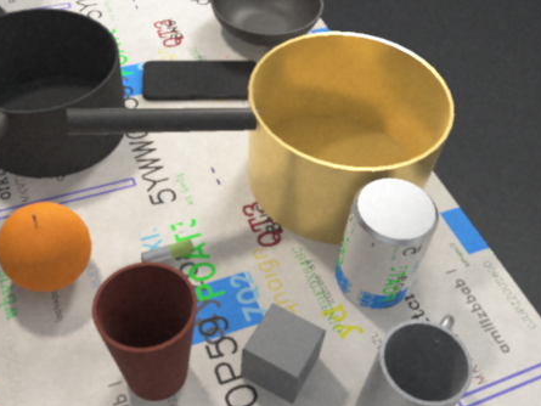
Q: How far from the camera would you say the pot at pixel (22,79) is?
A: 76.0cm
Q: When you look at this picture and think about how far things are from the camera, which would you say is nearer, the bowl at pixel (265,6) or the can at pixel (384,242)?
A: the can
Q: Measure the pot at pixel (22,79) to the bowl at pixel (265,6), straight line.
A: 34.2cm
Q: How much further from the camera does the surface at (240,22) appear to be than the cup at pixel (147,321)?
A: 34.0cm
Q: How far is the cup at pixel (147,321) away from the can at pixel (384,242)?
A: 20.8cm
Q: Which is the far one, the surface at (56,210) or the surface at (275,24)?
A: the surface at (275,24)
